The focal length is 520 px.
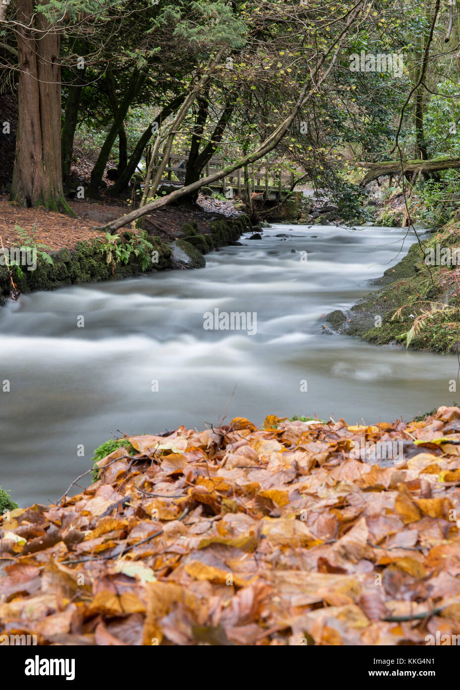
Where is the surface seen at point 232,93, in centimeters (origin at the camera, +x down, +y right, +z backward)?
(-590, 5, -1225)

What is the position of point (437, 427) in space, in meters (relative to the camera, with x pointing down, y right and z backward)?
(0.54, 1.36, -3.41)

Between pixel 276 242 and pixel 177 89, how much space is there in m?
6.01

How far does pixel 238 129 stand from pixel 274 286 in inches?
167

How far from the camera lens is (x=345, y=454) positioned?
3.00m

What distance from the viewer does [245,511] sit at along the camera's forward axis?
2.36m

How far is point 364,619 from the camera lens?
1.57 meters

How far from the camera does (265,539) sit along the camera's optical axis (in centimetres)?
204

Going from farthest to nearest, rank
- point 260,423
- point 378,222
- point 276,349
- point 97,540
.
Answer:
point 378,222 → point 276,349 → point 260,423 → point 97,540

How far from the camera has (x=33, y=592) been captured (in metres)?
1.93

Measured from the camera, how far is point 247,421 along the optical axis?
3.88 m

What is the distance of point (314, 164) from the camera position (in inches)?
476

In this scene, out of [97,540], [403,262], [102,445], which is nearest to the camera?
[97,540]

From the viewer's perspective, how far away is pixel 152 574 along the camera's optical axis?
6.26 feet

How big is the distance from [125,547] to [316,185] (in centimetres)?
1235

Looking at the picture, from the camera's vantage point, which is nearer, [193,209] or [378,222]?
[193,209]

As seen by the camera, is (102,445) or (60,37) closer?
(102,445)

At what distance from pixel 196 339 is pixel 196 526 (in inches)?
250

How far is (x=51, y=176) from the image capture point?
12.8 m

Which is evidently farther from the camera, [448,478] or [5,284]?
[5,284]

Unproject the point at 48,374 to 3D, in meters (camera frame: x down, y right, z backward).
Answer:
(0.38, -2.37, -6.80)

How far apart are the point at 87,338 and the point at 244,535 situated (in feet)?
22.8

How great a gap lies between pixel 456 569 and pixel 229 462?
1.50 meters
